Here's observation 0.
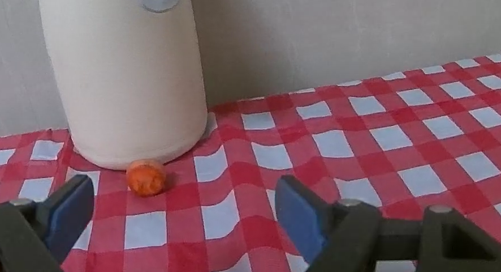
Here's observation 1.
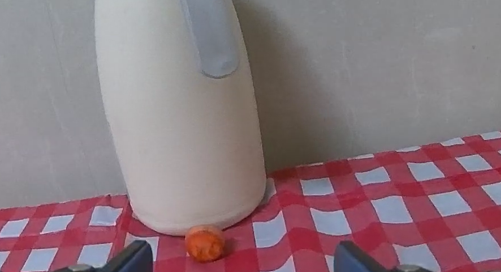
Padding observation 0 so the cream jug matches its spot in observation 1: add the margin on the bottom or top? top
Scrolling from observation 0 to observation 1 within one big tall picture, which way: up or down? up
